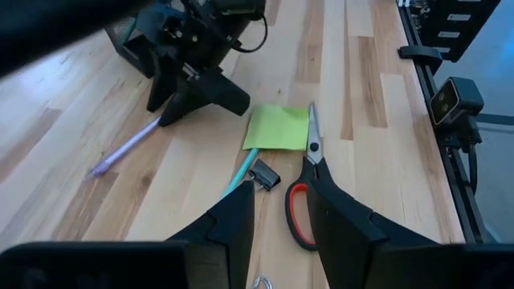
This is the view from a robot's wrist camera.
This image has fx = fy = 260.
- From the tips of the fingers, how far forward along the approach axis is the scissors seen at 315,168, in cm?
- approximately 16.9 cm
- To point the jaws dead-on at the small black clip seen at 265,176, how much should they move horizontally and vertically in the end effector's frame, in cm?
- 0.4 cm to the left, 7.1 cm down
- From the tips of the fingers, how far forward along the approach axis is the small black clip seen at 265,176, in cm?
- approximately 15.8 cm
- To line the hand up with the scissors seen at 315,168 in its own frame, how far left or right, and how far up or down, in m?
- 0.052 m to the right, 0.066 m down
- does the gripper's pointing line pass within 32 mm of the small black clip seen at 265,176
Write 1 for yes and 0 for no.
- 0
